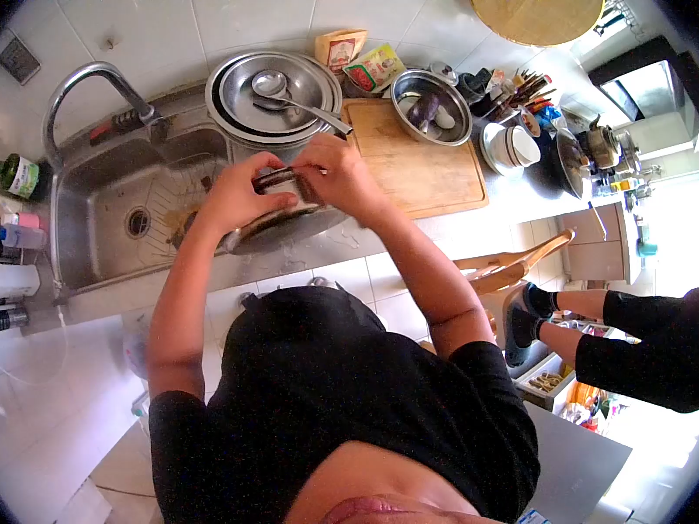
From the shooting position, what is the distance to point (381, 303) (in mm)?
1500

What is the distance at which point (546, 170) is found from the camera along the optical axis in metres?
0.929

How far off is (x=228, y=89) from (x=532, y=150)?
88.9 cm

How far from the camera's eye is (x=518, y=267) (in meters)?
0.669

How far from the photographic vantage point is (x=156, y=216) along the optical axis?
0.656 metres

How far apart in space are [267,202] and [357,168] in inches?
4.41

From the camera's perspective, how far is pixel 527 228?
1.831 metres

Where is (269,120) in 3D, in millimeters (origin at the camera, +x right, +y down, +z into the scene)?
(-187, -339, 552)

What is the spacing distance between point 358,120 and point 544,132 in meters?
0.920

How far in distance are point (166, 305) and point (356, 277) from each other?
121.4 cm

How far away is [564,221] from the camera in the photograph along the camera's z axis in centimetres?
191.9

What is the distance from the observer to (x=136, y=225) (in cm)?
63.1

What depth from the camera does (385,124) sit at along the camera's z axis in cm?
60.3

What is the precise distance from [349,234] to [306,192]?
0.887 feet

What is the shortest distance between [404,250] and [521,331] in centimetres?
87.2

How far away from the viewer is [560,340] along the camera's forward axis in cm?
65.8

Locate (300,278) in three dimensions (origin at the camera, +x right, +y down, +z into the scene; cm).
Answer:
(-25.7, 8.9, 139.1)

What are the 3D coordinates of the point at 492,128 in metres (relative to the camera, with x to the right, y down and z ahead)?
(0.470, -0.437, 0.703)
